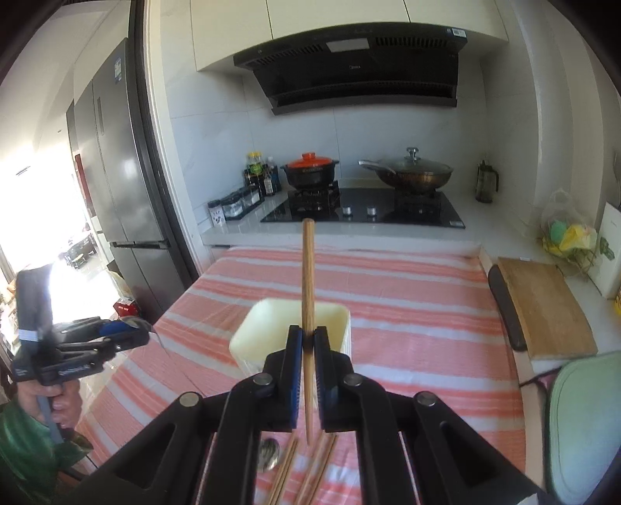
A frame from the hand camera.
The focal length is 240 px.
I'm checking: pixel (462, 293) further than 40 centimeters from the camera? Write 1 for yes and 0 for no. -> 1
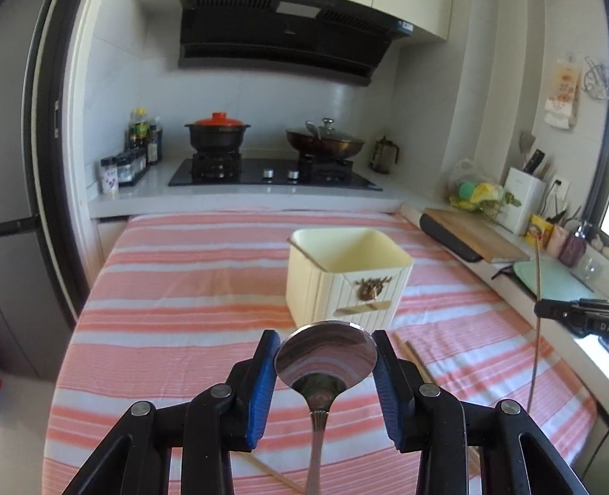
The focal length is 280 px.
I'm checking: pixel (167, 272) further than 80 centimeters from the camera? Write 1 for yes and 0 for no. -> 0
